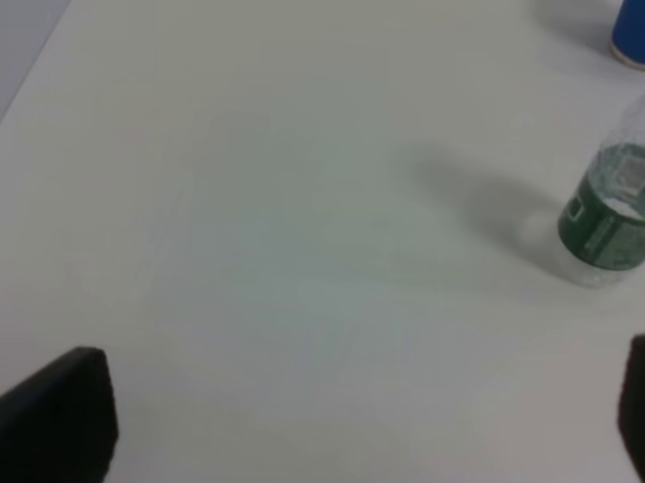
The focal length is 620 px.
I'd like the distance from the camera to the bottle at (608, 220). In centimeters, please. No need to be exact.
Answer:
That's 32 cm.
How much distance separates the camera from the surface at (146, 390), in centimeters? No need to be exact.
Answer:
I'd estimate 31 cm.
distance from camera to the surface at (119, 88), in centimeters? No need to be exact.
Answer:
About 46 cm.
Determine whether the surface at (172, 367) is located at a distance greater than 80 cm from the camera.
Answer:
no
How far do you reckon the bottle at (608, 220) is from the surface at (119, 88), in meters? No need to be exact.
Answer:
0.34 m
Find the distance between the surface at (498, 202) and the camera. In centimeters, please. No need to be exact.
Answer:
About 41 cm from the camera.
